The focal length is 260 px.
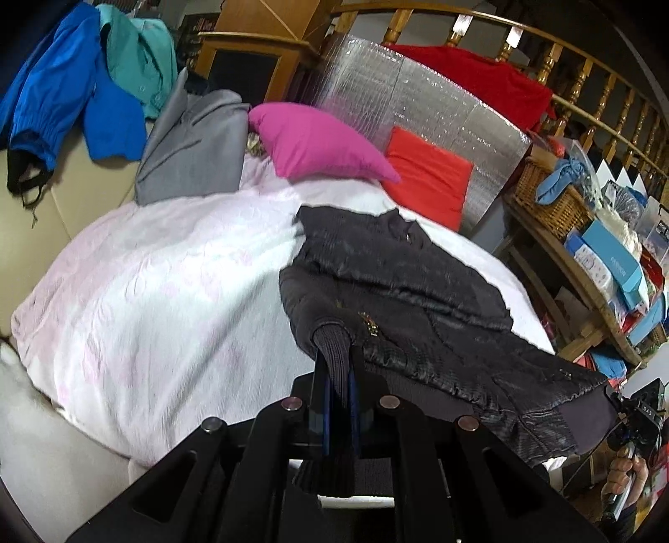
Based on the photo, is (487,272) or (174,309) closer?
(174,309)

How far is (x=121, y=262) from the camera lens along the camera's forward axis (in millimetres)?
299

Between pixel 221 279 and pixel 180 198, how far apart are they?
267 millimetres

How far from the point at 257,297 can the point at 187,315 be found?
104mm

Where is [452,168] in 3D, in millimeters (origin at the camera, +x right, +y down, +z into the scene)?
(519, -522, 959)

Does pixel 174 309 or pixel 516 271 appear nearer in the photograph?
pixel 174 309

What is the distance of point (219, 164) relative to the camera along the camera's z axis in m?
0.521

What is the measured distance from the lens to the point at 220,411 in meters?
0.235

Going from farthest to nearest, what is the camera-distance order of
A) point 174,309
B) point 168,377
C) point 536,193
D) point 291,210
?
point 536,193, point 291,210, point 174,309, point 168,377

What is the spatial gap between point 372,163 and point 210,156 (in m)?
0.419

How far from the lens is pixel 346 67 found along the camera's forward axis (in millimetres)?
778

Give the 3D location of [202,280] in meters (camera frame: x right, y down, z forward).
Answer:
(-0.193, -0.008, 0.340)

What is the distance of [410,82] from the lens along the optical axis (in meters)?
0.786

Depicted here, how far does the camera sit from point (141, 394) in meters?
0.211

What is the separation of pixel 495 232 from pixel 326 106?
108.9 cm

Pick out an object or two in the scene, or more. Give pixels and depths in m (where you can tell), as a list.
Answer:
- pink pillow (310, 142): 0.519 m
- black jacket (397, 284)

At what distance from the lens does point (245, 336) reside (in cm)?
30.9

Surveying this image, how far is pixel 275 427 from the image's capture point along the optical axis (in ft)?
0.218
